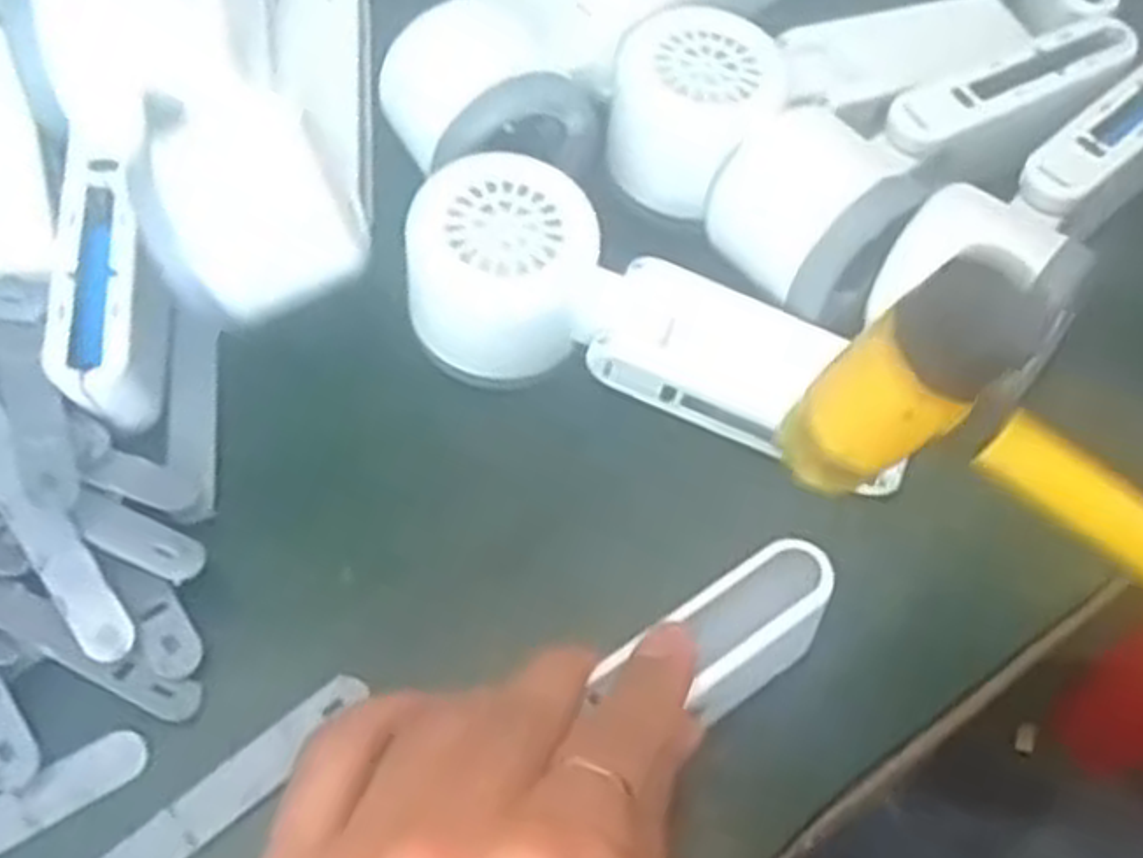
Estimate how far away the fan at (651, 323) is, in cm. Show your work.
Endpoints: (405, 220), (779, 444)
Actual size ≈ 13.5 cm
Size in pixels = √((779 − 405)² + (444 − 220)²) = 436 px
Focal length ≈ 1250 px
Distance from the camera = focal length × actual size / size in pixels = 1250 × 13.5 / 436 = 38.7 cm
